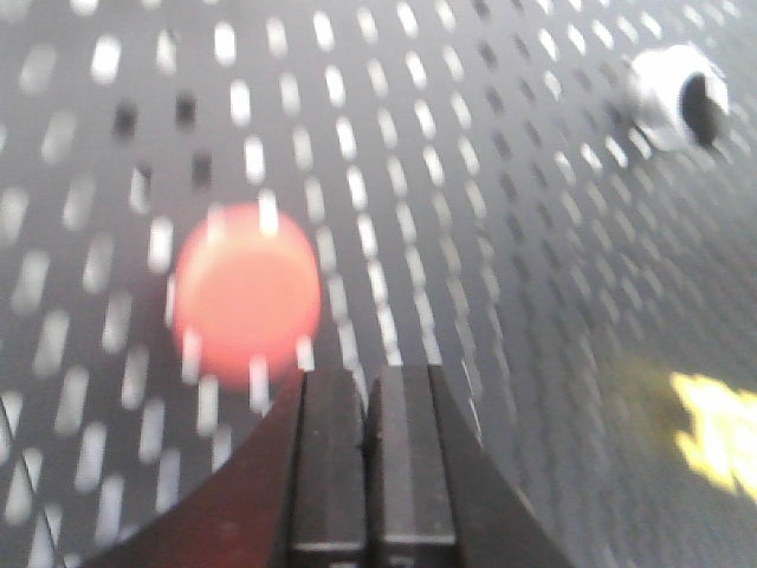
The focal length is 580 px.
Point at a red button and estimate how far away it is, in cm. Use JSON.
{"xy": [248, 284], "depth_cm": 14.3}
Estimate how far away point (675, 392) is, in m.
0.29
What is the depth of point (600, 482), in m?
0.26
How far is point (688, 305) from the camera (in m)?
0.29
